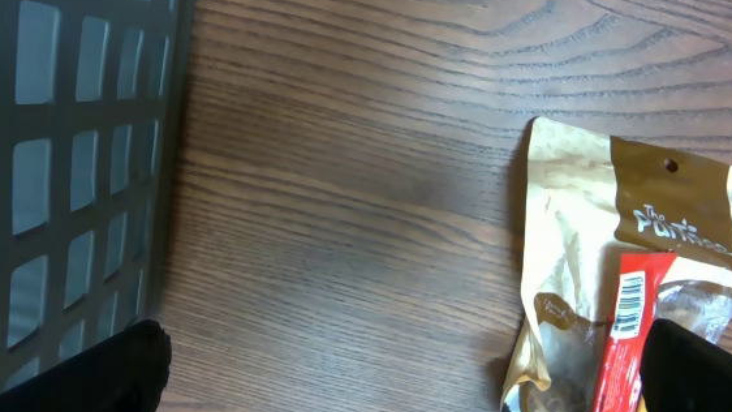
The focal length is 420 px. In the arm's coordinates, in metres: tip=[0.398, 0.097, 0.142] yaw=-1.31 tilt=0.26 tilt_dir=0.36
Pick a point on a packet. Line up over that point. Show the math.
Packet: pixel (627, 196)
Going straight down, the gripper lands at: (402, 203)
Offset right in the picture ≈ 0.112 m
Offset up in the picture ≈ 0.010 m
Picture right, in the arm's axes = (cos(yaw), sin(yaw)) = (cos(-1.31), sin(-1.31)) = (0.258, -0.966)
Picture up, in the arm's axes = (-sin(yaw), cos(yaw)) = (0.966, 0.258)
Move = offset right · picture right + offset up · picture up = 0.112 · (0.258, -0.966) + 0.010 · (0.966, 0.258) = (0.039, -0.106) m
New position = tip + move = (0.398, 0.097) + (0.039, -0.106) = (0.437, -0.009) m
Distance to move = √(0.039² + (-0.106)²) = 0.113 m
Lined up to begin with (within 0.02 m)? 0.113 ≥ 0.02, so no
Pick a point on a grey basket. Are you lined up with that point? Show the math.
Grey basket: pixel (84, 18)
Going straight down, the gripper lands at: (402, 203)
Offset right in the picture ≈ -0.107 m
Offset up in the picture ≈ 0.081 m
Picture right, in the arm's axes = (cos(yaw), sin(yaw)) = (cos(-1.31), sin(-1.31)) = (0.258, -0.966)
Picture up, in the arm's axes = (-sin(yaw), cos(yaw)) = (0.966, 0.258)
Move = offset right · picture right + offset up · picture up = -0.107 · (0.258, -0.966) + 0.081 · (0.966, 0.258) = (0.051, 0.124) m
New position = tip + move = (0.398, 0.097) + (0.051, 0.124) = (0.449, 0.221) m
Distance to move = √(0.051² + 0.124²) = 0.134 m
Lined up (within 0.02 m)? 0.134 ≥ 0.02, so no
